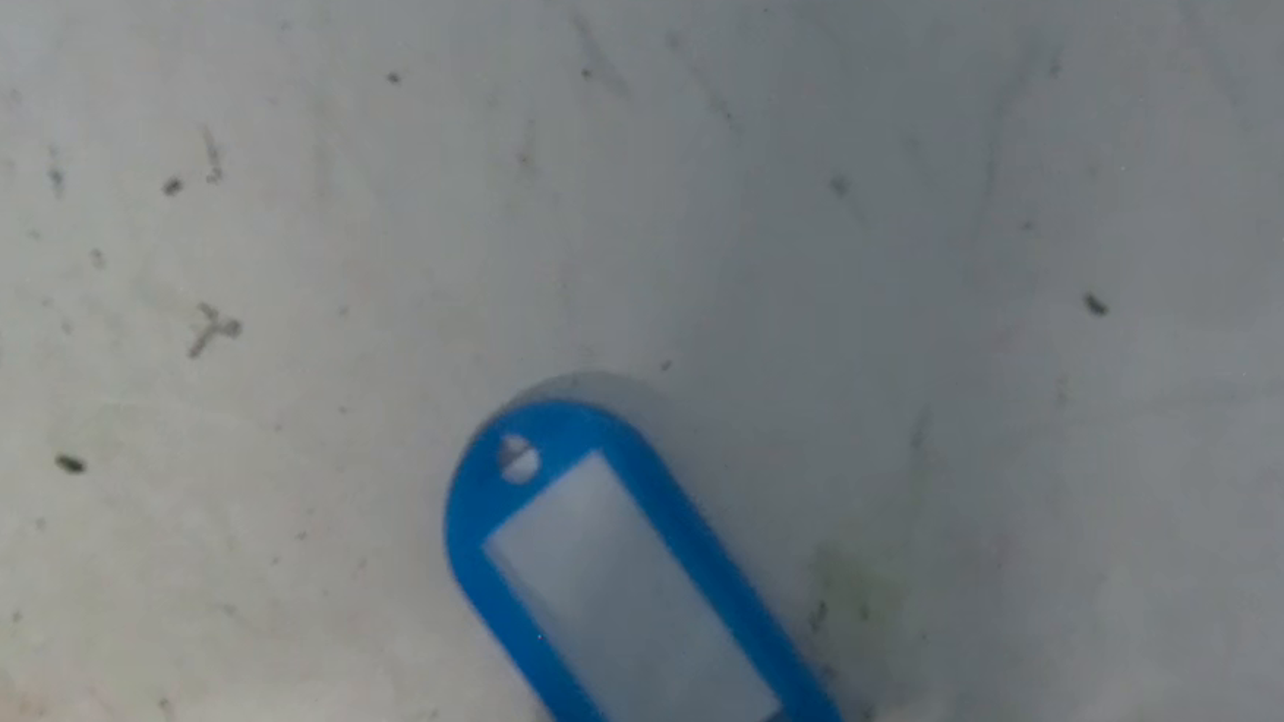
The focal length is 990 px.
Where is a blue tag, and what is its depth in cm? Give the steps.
Pixel: (611, 596)
Edges: (551, 712), (741, 576)
Size in pixels = √((741 - 551)² + (712 - 576)²) = 234 px
True size ≈ 2.3 cm
Distance from the camera = focal length × true size / size in pixels = 990 × 2.3 / 234 = 9.7 cm
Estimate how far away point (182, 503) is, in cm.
9.6
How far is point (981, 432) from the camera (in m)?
0.088
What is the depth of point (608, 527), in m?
0.093
